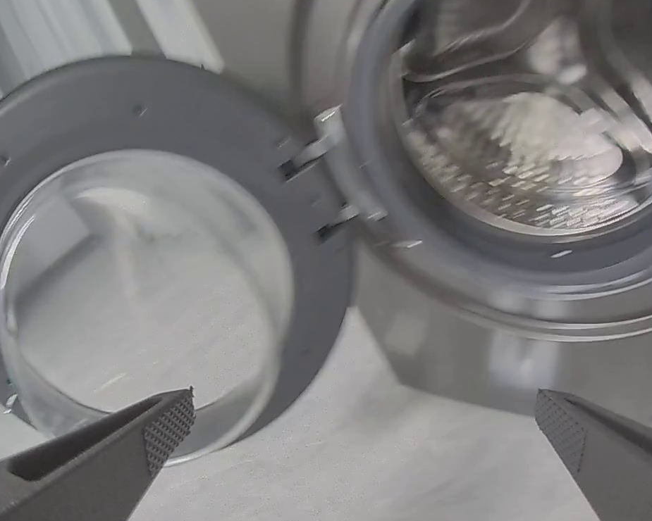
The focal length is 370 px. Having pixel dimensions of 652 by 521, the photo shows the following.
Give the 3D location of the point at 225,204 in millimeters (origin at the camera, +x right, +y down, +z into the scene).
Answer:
(-93, -50, 332)

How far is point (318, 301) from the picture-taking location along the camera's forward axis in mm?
404

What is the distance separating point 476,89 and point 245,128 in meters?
0.383

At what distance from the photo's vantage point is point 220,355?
1.035 meters

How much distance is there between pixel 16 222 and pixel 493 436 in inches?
26.22

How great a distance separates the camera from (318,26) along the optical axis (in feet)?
0.920

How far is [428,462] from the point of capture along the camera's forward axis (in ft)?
1.796

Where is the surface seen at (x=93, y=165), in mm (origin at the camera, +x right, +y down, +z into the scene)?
(-201, -76, 281)

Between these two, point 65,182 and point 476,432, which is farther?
point 476,432

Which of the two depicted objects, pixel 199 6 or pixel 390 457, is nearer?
pixel 199 6

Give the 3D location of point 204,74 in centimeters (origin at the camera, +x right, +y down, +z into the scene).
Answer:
(-10.9, -15.8, 28.7)

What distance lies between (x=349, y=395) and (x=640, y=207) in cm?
61.2

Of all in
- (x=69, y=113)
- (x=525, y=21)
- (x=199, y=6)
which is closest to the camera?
(x=69, y=113)

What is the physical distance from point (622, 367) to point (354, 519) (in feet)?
1.464

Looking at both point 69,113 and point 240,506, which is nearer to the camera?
point 69,113

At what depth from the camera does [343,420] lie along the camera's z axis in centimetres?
69.0

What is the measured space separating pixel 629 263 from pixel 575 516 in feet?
1.211

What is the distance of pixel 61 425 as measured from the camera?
36.0 centimetres

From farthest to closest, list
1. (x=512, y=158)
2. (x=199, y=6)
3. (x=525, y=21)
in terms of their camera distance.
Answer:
(x=512, y=158) → (x=525, y=21) → (x=199, y=6)

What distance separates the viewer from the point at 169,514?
66.5cm

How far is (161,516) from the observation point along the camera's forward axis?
26.31 inches

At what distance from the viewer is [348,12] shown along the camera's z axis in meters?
0.258

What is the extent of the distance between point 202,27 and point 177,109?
0.136 m
